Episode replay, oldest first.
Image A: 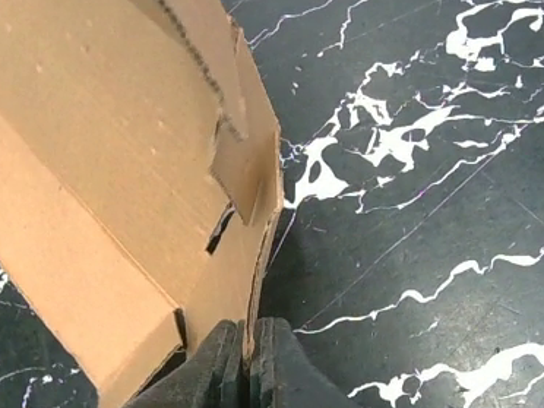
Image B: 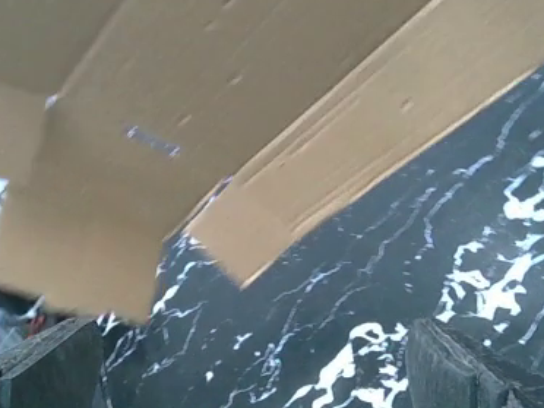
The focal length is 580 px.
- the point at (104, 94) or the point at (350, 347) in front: The point at (104, 94)
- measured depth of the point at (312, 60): 24 cm
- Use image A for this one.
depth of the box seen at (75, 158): 26 cm
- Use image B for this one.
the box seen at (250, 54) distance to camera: 23 cm
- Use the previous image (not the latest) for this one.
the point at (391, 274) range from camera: 22 cm
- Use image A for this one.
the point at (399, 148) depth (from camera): 24 cm
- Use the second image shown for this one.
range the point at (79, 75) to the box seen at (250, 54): 7 cm
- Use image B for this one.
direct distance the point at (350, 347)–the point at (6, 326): 44 cm
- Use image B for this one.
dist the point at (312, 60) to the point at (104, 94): 8 cm
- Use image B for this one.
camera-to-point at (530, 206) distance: 30 cm
